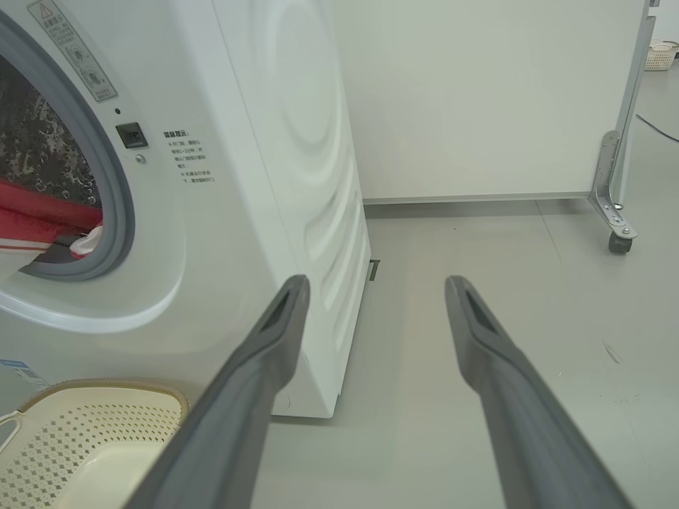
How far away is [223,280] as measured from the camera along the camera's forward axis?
0.377 meters

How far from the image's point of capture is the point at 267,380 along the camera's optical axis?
7.6 centimetres

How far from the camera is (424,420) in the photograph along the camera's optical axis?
52.7 cm

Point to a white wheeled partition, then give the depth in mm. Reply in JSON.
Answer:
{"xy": [612, 174], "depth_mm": 786}

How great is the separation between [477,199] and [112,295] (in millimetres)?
832

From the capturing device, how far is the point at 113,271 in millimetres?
432

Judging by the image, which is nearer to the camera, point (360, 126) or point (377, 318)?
point (377, 318)

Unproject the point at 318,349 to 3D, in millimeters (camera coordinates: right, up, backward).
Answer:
(-27, -129, -476)

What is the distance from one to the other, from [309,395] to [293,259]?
8.44 inches

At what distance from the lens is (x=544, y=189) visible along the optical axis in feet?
2.806

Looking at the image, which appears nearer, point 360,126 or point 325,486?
point 325,486

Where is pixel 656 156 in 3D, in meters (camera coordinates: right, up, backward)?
(1.067, 0.331, -1.071)

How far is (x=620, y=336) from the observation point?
574 millimetres

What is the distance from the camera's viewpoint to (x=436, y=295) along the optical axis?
2.430 feet

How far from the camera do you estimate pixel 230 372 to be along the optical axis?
2.91 inches

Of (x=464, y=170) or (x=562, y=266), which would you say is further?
(x=464, y=170)

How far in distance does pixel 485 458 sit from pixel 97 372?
59.1 cm

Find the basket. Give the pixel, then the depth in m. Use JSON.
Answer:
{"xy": [102, 387], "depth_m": 0.515}

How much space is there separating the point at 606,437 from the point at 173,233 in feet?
2.023
